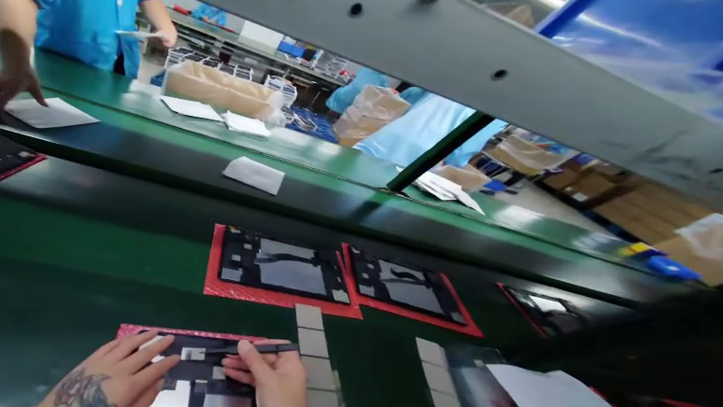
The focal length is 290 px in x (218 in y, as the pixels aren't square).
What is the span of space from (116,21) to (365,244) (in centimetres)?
129.2

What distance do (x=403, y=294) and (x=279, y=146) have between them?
77.1cm

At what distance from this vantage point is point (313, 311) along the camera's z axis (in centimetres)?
48.3

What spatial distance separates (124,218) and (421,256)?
78.4 centimetres

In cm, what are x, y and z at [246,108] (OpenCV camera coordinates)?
(-46.5, -54.6, 117.2)

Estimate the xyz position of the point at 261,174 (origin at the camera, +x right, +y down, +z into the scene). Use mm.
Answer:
(-268, -111, 784)

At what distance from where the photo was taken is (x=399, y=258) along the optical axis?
32.76 inches

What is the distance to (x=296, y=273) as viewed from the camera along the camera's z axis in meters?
0.538

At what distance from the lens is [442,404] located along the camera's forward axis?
505mm

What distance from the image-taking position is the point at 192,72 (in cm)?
126.8

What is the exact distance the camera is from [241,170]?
740 mm

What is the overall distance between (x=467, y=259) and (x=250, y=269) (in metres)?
0.825

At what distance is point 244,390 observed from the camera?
31.5cm

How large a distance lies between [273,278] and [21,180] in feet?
1.638

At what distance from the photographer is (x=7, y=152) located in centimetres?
33.9

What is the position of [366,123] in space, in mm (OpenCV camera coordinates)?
(23, -1272, 3808)

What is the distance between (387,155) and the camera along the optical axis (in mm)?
1747

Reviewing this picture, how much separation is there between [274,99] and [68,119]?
0.940m
